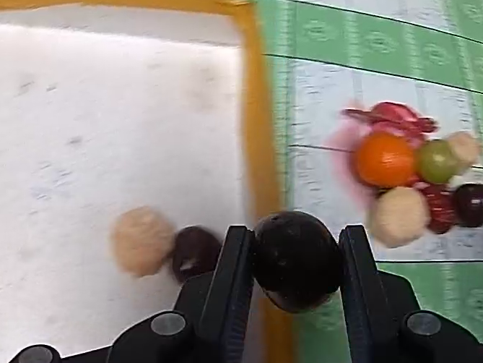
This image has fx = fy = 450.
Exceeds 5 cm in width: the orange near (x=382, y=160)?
No
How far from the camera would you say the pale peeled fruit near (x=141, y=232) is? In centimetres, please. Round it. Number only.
19
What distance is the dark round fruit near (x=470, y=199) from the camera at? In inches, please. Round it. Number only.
10
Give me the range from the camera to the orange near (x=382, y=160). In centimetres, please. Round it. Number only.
24
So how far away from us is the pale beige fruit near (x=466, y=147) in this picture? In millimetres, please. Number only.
271
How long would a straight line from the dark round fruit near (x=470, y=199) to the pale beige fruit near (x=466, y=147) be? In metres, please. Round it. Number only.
0.04
